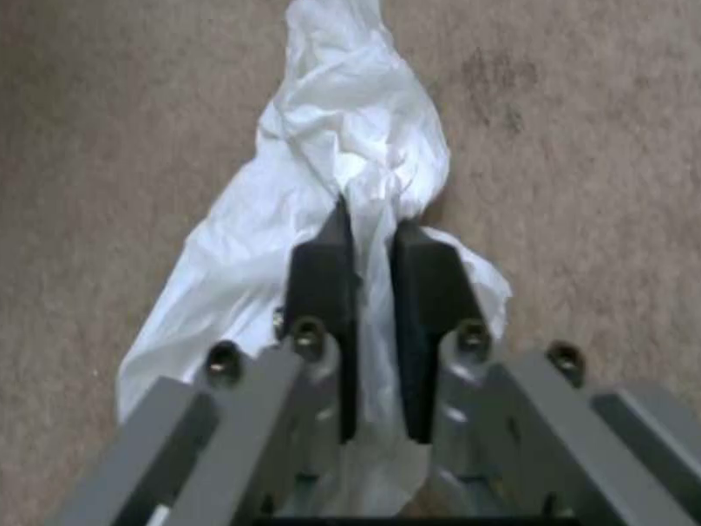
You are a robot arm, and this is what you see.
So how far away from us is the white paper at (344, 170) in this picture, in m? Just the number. 0.134
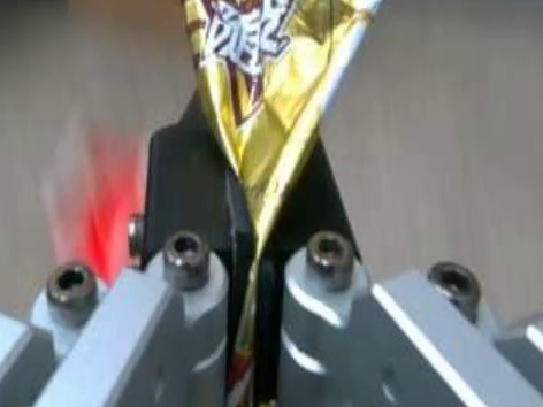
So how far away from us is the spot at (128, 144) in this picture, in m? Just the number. 0.544
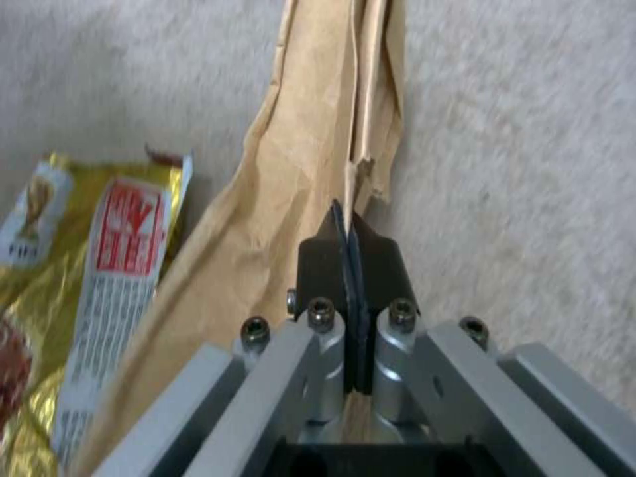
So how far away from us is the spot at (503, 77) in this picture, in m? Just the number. 0.199
